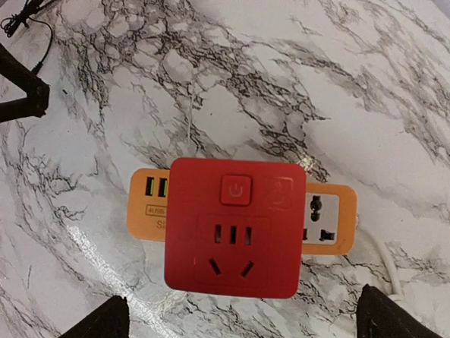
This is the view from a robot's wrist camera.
Q1. What is the separation between the fingertips and the plug @ (331, 204)?
A1. Roughly 10.4 cm

